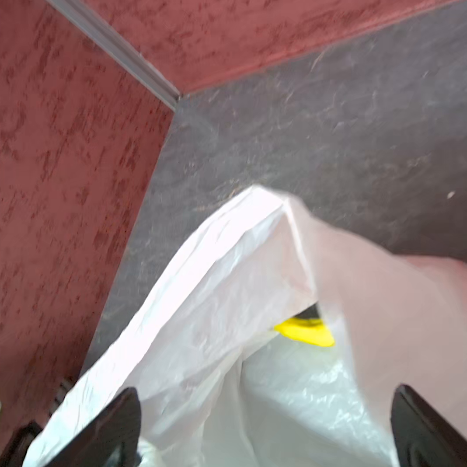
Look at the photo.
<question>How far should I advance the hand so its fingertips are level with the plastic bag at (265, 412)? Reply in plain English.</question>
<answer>The approach-axis offset between the TCP and the plastic bag at (265, 412) is 7 in.</answer>
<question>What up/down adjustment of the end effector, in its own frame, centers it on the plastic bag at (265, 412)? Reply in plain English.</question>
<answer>The up/down offset of the plastic bag at (265, 412) from the tool axis, in gripper coordinates, is 10 in down.</answer>
